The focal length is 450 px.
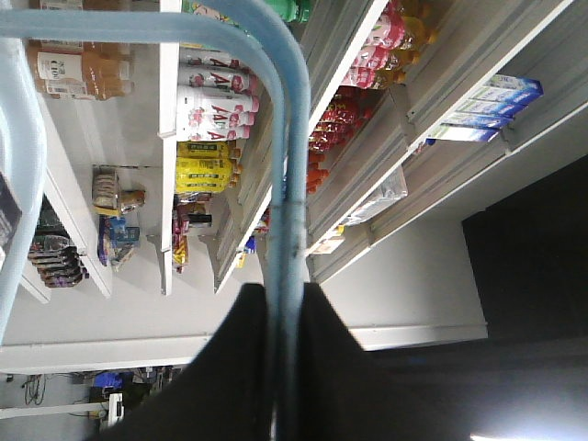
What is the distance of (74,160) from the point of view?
4.720 ft

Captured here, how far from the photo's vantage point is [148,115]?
1.51 m

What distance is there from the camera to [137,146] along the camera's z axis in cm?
169.6

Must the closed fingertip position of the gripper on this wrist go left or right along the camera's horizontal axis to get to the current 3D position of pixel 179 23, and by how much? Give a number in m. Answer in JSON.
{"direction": "left", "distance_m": 0.034}

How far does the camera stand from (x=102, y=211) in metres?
1.85

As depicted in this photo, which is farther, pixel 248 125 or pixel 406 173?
pixel 406 173

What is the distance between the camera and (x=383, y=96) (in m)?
1.30

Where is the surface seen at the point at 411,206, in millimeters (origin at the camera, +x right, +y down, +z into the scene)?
(478, 22, 1700)

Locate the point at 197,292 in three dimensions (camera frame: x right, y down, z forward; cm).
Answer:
(-51.4, 55.9, 275.1)

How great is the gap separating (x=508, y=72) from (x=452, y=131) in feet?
0.64

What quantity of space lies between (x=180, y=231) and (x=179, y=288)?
0.89 metres

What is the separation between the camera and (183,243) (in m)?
2.03

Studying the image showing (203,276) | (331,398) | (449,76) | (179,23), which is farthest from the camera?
(203,276)

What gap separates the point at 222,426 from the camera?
60 mm

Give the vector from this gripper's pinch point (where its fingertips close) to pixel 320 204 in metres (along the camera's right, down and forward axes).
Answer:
(0.146, -0.014, 1.673)

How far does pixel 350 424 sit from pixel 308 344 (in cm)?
3.5

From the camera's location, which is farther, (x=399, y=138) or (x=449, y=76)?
(x=399, y=138)

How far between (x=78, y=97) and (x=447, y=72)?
88.7 cm

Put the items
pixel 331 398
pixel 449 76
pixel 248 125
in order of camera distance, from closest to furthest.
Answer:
pixel 331 398 < pixel 449 76 < pixel 248 125

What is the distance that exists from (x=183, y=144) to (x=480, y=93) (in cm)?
84.9

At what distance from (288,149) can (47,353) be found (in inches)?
109.20

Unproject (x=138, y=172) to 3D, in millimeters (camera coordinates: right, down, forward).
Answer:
(-605, -117, 1906)

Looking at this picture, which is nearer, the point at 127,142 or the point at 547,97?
the point at 547,97

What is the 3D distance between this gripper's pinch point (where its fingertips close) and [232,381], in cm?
4.8

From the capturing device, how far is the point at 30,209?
239 mm

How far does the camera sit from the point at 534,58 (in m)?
1.12

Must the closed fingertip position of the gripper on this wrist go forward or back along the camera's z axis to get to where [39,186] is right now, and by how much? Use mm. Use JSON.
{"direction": "forward", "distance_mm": 118}
